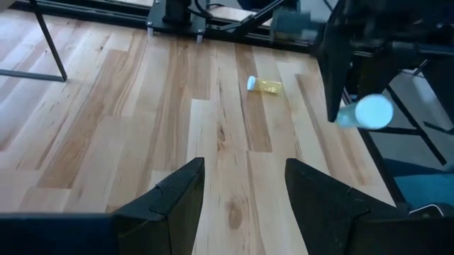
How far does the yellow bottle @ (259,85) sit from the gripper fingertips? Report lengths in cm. 34.9 cm
